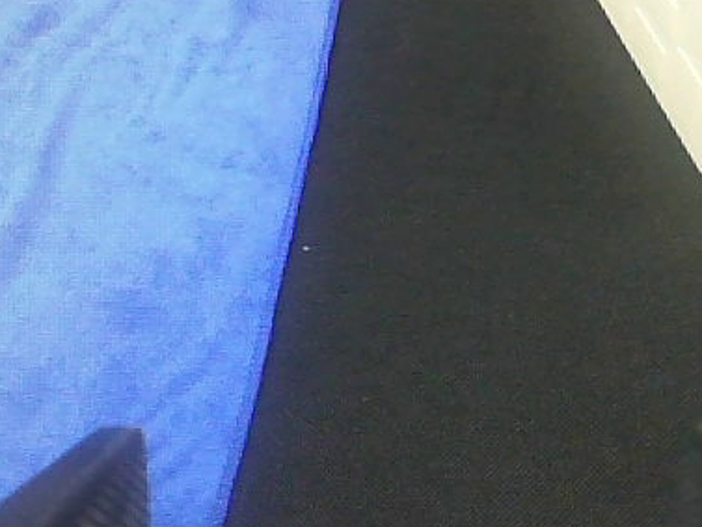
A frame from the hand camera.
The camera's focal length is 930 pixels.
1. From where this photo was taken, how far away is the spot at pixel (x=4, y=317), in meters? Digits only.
0.419
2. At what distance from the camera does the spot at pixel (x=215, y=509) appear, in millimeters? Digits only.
356
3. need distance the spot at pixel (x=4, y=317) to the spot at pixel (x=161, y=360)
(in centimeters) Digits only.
7.6
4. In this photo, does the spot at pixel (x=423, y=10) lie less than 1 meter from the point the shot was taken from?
Yes.
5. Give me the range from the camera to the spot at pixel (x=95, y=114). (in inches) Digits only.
19.4
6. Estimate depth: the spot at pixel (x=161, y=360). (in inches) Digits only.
15.7
